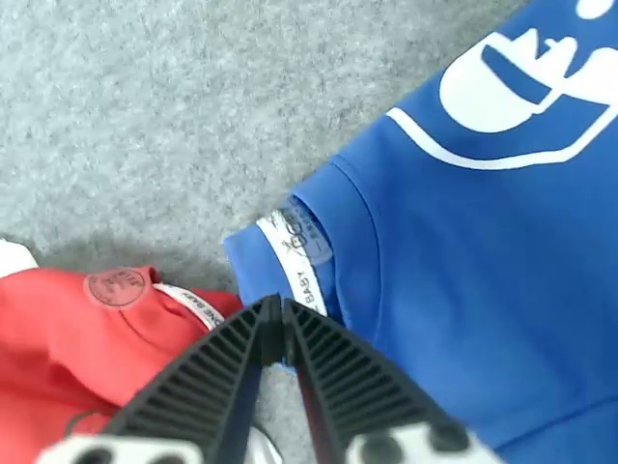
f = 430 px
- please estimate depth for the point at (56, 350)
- 18.9 cm
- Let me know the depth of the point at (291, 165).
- 20.7 cm
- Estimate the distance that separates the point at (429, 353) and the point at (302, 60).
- 14.5 cm
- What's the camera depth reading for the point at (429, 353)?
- 17.1 cm
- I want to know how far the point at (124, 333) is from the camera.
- 17.4 cm
